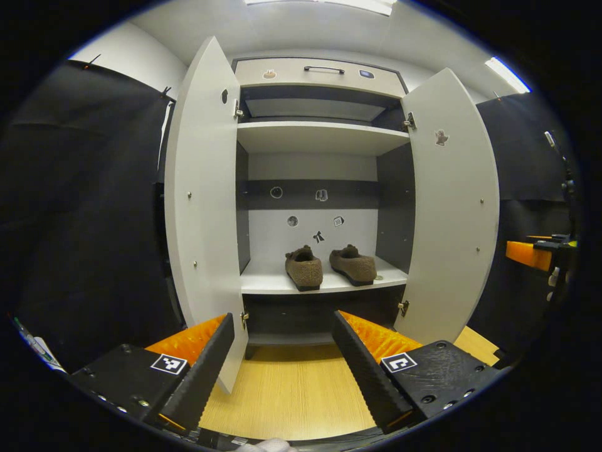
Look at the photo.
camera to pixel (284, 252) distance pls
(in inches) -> approx. 28.4 in
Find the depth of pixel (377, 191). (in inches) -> approx. 28.6 in
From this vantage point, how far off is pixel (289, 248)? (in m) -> approx. 0.722 m
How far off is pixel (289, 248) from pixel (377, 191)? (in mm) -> approx. 416 mm
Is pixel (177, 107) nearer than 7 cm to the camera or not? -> no
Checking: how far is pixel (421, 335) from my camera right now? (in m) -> approx. 0.353 m
